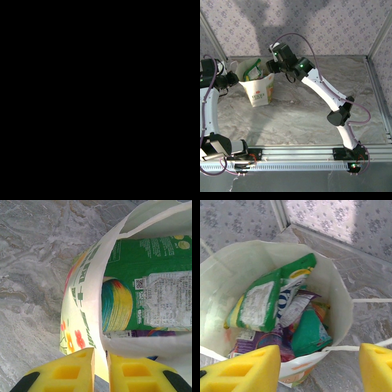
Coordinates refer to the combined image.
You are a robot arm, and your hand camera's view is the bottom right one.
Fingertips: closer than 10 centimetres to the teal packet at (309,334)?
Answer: no
